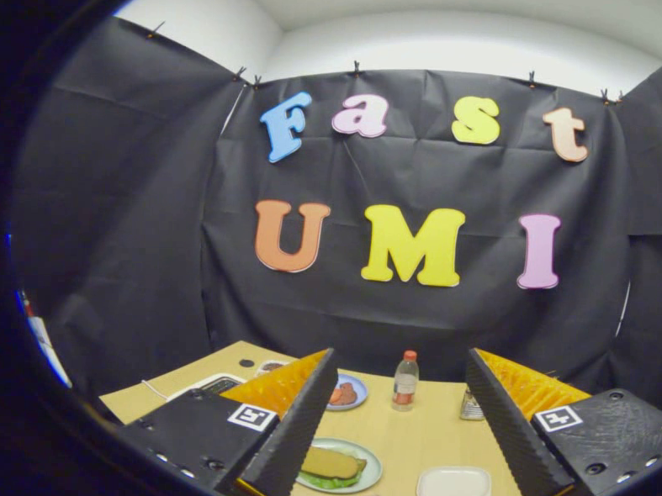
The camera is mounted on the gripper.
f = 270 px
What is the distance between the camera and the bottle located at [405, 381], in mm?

Approx. 581 mm

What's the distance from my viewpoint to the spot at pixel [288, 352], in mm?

Approx. 1048 mm

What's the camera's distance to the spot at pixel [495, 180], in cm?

Approx. 80.1 cm

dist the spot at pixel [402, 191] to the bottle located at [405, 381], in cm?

Approx. 71.5 cm

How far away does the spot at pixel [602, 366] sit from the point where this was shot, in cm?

Approx. 55.5 cm

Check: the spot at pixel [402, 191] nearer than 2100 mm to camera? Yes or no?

Yes

